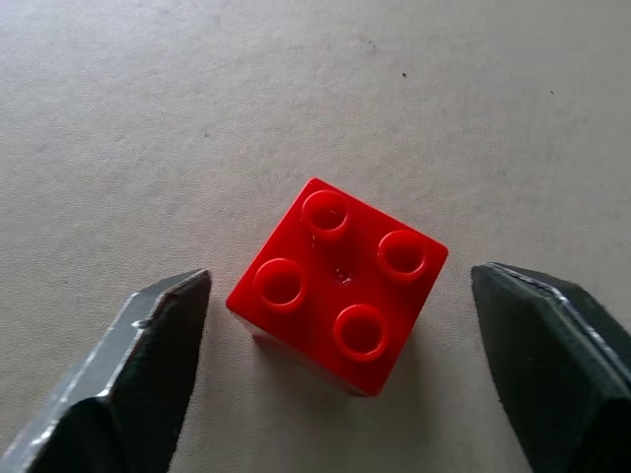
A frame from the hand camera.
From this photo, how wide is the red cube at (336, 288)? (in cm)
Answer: approximately 3.5 centimetres
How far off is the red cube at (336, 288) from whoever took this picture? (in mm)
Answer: approximately 81 millimetres
